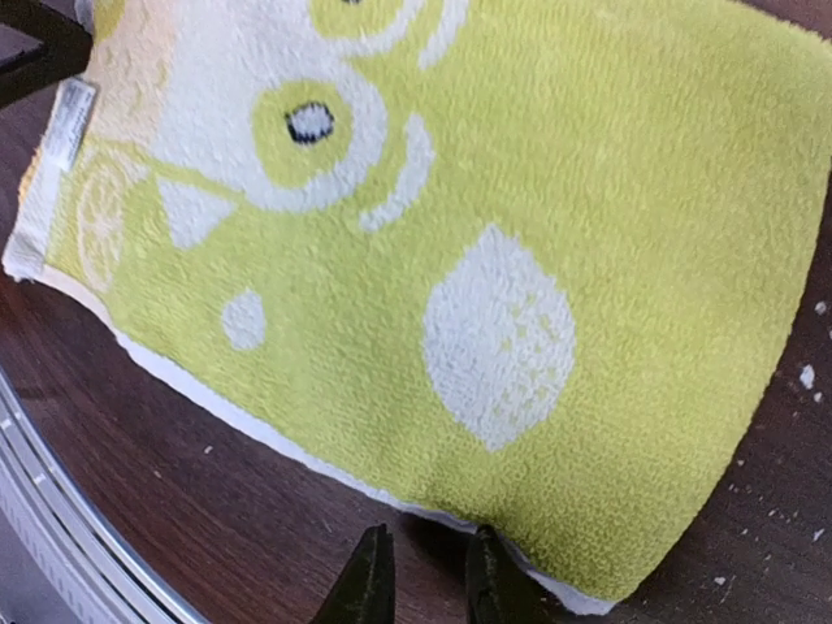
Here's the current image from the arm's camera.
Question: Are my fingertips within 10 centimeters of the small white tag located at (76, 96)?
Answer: no

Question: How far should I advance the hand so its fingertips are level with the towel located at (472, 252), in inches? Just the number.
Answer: 0.6

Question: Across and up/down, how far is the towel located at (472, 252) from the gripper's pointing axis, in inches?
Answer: right 0.3, up 2.5

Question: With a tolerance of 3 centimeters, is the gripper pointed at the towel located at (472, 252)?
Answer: no

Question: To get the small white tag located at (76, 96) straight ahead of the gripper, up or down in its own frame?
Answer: up

